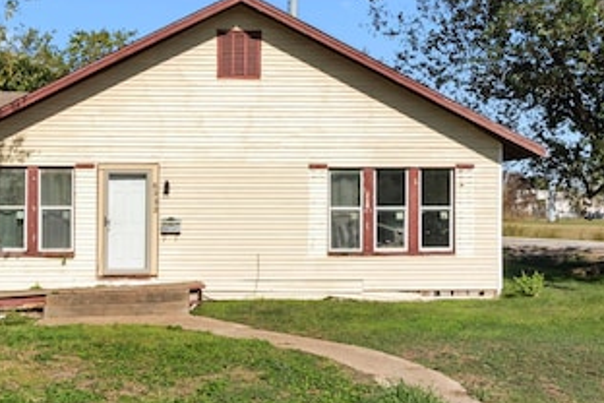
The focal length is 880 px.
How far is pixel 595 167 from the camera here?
24967mm

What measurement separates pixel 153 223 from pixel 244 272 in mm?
1912

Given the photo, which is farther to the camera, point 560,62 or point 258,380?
point 560,62

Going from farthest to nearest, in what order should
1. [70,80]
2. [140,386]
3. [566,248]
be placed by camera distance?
[566,248] → [70,80] → [140,386]

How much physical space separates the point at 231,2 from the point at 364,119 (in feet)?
10.7

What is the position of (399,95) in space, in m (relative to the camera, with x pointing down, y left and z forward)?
(-1.96, -1.79, 16.55)

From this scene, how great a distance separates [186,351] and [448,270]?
24.8 ft

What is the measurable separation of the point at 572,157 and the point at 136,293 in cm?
1536

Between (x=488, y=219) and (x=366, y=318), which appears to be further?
(x=488, y=219)

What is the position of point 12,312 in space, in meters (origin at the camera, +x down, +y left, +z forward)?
(1.87, 4.86, 14.30)

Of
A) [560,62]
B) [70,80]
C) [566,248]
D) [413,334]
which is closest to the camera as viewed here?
[413,334]

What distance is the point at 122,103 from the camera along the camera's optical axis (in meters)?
15.7

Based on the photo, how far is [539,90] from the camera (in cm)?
2419

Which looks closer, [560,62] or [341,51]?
[341,51]

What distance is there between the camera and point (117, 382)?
8.80 meters

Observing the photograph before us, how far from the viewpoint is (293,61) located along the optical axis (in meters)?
16.2

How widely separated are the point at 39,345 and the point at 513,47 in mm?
16776

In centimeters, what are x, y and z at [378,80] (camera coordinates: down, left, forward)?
(-224, -139, 1644)

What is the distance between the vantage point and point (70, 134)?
1557 cm

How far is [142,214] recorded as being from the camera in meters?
15.9

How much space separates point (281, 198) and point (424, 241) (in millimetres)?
2826

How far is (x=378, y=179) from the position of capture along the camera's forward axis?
1656 centimetres

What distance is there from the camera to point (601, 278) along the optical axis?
24658mm
